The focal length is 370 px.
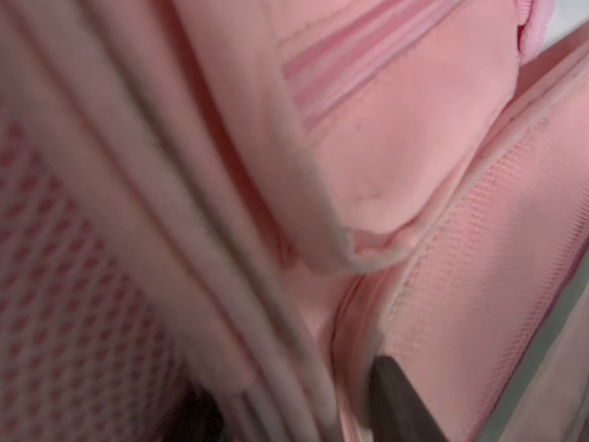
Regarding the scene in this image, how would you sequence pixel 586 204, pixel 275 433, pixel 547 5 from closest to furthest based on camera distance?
pixel 275 433
pixel 547 5
pixel 586 204

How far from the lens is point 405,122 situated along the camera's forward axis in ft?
0.258

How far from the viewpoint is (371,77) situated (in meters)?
0.070

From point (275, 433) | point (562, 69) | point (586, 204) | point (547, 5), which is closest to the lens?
point (275, 433)

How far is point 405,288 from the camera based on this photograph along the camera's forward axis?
10.2 cm

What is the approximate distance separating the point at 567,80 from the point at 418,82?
0.101 meters

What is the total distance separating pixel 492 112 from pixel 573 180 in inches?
3.49

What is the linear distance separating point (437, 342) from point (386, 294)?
0.040 m

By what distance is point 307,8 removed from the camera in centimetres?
5.7

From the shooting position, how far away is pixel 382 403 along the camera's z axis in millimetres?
83

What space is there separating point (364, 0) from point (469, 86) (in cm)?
4.3

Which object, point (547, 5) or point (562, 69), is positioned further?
point (562, 69)

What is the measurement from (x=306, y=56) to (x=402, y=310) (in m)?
0.072

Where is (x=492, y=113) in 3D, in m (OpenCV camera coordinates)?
(0.057, -0.029, 0.103)

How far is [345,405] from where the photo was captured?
9.1cm

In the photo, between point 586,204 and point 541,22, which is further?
point 586,204

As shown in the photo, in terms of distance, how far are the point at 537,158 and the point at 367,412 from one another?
0.105 metres

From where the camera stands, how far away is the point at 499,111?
0.358 ft

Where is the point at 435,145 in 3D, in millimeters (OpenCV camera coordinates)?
(33, -17, 86)

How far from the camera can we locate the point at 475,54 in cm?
9.4

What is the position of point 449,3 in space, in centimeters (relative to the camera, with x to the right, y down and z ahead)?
(3.8, -5.0, 8.5)

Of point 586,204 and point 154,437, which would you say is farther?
point 586,204

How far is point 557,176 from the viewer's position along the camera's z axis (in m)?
0.148
